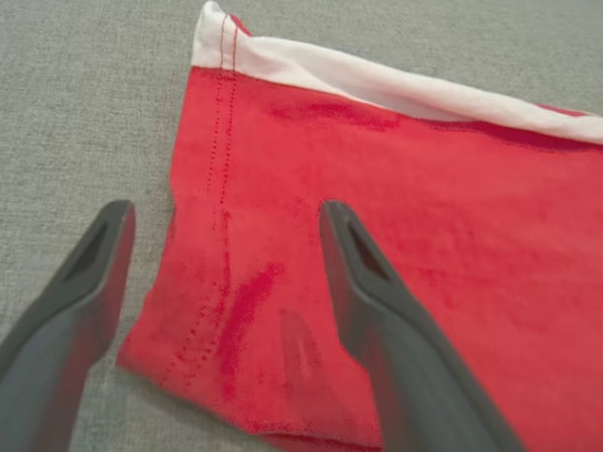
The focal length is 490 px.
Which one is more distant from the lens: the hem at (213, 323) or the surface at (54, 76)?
That would be the surface at (54, 76).
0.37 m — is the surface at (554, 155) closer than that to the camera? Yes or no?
Yes
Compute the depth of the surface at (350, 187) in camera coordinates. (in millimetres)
It's about 171 mm away.
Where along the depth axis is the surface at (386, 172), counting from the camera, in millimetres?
About 177 mm from the camera.
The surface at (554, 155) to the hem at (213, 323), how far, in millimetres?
I get 146 mm.
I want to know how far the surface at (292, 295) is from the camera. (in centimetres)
Somewhere near 14.5 cm.
